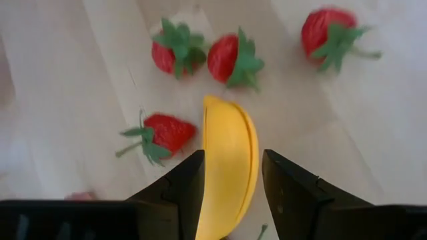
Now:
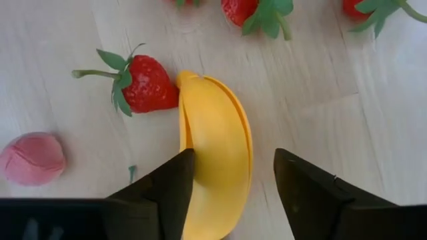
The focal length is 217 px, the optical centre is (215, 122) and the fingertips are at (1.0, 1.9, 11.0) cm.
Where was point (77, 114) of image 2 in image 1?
[108, 174]
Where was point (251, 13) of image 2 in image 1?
[230, 73]
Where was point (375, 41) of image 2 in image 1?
[339, 77]
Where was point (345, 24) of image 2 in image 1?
[312, 67]
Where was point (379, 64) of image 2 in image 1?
[349, 94]
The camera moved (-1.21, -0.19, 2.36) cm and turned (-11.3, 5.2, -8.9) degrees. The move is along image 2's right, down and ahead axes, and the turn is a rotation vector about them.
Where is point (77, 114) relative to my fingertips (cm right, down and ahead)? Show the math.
In image 1: (108, 174)
Lens distortion: small
Corrected for the turn = (108, 174) rotated by (11.3, -5.2, 8.9) degrees = (81, 113)
Shift in x = 81 - 77 = 4 px, too small to triangulate
Depth ≈ 14.1 cm
Right of the camera = (x - centre x) · depth / focal length = (77 - 215) · 14.1 / 217 = -9.0 cm
Down from the camera = (y - centre y) · depth / focal length = (114 - 122) · 14.1 / 217 = -0.5 cm
From the fingertips = (right, down, depth) - fingertips = (-9.0, -0.5, 14.1) - (1.0, 1.9, 11.0) = (-10.0, -2.4, 3.1) cm
Is that point where the fingertips would close? no
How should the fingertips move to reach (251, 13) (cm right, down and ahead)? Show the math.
In image 1: (230, 73)
Lens distortion: small
Corrected for the turn = (230, 73) rotated by (11.3, -5.2, 8.9) degrees = (222, 27)
Shift in x = 222 - 251 = -29 px
Pixels from centre = 222 - 215 = 7 px
Depth = (focal length · move right - pixels from centre · move ahead) / shift = (217 · (-1.21) - 7 · 2.36) / (-29) = (-262.57 - 16.52) / (-29) = -279.09 / (-29) = 9.6 cm
Right of the camera = (x - centre x) · depth / focal length = (251 - 215) · 9.6 / 217 = 1.6 cm
Down from the camera = (y - centre y) · depth / focal length = (13 - 122) · 9.6 / 217 = -4.8 cm
From the fingertips = (right, down, depth) - fingertips = (1.6, -4.8, 9.6) - (1.0, 1.9, 11.0) = (0.6, -6.7, -1.4) cm
Is that point where the fingertips would close? no
